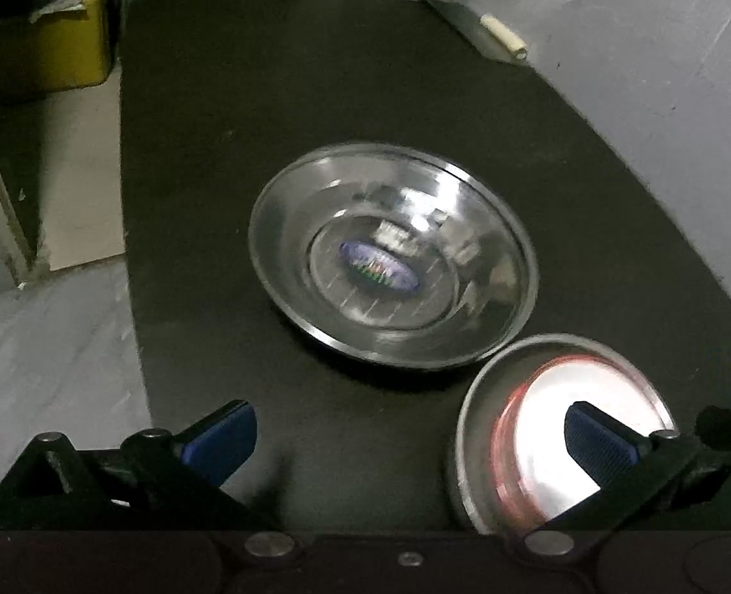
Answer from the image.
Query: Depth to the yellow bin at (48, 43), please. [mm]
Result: 1190 mm
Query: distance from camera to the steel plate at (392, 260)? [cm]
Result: 28.4 cm
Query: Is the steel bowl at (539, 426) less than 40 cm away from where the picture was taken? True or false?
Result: true
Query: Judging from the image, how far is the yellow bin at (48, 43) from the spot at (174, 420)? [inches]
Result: 66.0 in
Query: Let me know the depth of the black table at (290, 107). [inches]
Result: 14.6 in
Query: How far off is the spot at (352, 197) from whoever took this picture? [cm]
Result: 29.8 cm
